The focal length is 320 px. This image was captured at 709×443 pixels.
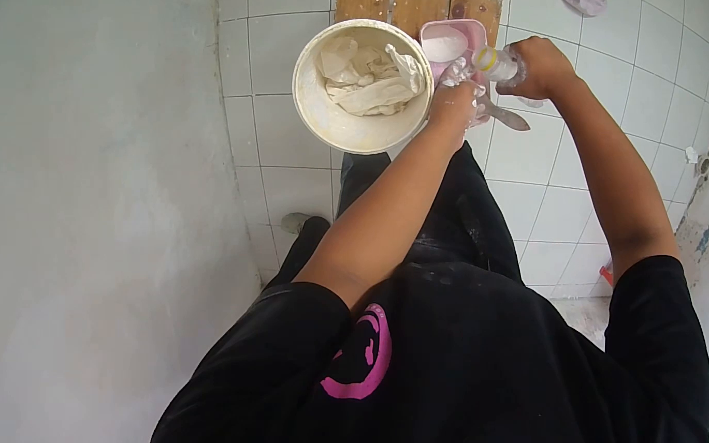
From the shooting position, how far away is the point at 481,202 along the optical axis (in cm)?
60.9

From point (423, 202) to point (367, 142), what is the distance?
0.165 m

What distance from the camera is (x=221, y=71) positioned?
105.1 centimetres

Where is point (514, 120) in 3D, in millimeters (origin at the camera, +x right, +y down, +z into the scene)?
(243, -153, 423)

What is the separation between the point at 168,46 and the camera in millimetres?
705

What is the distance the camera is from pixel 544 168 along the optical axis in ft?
3.726

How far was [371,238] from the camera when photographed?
32.4 cm

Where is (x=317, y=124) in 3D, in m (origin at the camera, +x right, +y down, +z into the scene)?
(-0.054, -0.139, 0.443)

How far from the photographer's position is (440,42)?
48.5 centimetres

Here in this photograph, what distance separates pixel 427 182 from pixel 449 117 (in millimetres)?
83

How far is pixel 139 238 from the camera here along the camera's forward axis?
72.4cm

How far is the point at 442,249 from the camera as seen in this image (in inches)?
19.67

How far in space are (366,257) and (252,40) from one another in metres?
1.031

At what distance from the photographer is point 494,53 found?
1.203 feet

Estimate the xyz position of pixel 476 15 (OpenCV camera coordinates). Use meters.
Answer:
(0.213, -0.365, 0.449)

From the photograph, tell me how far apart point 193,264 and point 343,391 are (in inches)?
38.36

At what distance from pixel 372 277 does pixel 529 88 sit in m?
0.319
